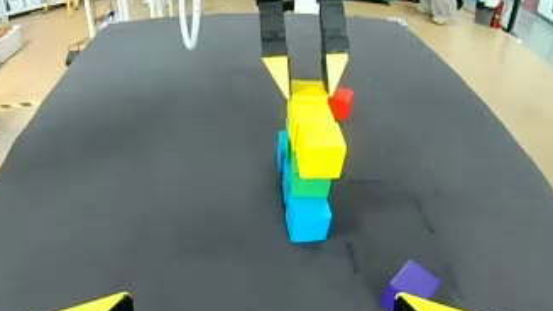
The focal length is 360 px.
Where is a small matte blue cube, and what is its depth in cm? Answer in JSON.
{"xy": [308, 215], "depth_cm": 27.6}
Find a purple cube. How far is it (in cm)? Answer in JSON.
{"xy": [413, 279], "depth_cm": 23.2}
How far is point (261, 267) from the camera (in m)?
0.271
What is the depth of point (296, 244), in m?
0.290
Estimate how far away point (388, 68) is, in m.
0.553
